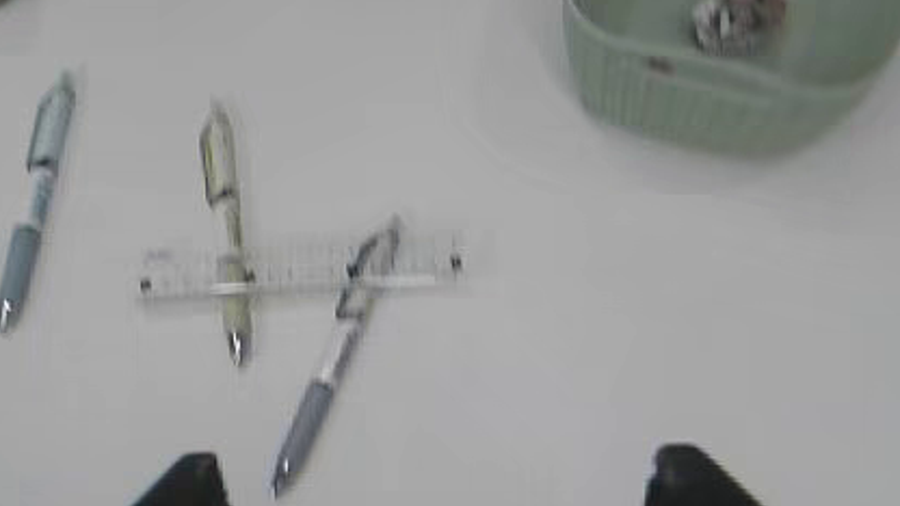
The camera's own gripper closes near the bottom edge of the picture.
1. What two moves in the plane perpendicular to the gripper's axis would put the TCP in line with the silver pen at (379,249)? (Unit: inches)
left 0.7 inches and down 5.4 inches
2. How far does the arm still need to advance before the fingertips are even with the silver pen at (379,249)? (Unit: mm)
373 millimetres
